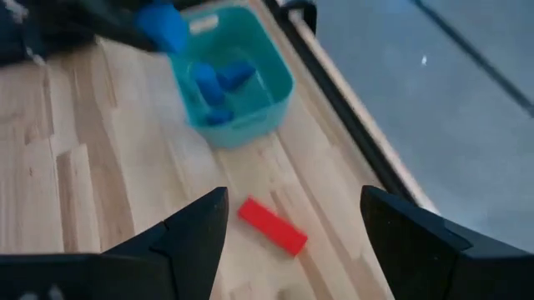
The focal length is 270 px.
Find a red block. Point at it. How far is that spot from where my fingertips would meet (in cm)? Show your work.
Where the fingertips would meet: at (298, 196), depth ≈ 10.9 cm
Red block: at (273, 225), depth ≈ 33.1 cm
Ahead = object depth − fingertip depth = 33.1 − 10.9 = 22.2 cm
Right of the fingertips ≈ -0.9 cm
Down from the fingertips ≈ 7.3 cm
Distance = √(ahead² + right² + down²) = √(22.2² + (-0.9)² + 7.3²) = 23.4 cm
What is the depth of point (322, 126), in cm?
40.6
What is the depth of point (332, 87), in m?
0.420
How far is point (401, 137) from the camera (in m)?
1.362
